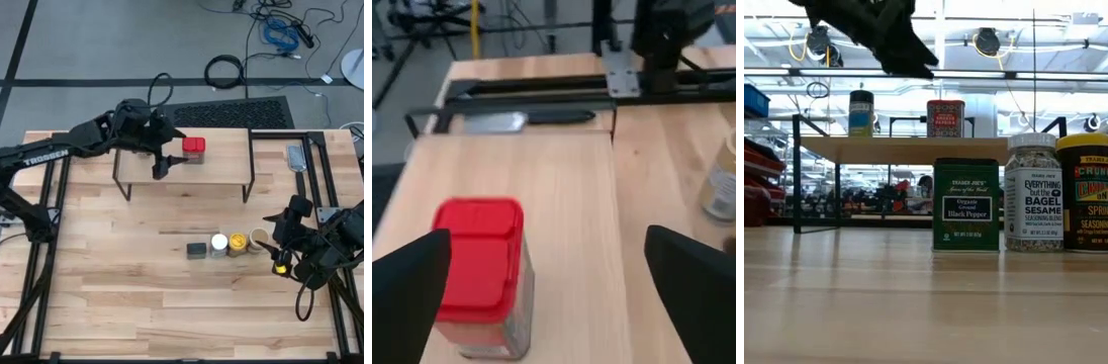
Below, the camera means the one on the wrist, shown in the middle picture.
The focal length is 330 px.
Is the gripper pointing at the red square tin at (x=478, y=264) tightly enough, meaning within 2 cm? -> Nope
what is distance of the red square tin at (x=478, y=264) to the camera
Answer in centimeters. -> About 15 cm
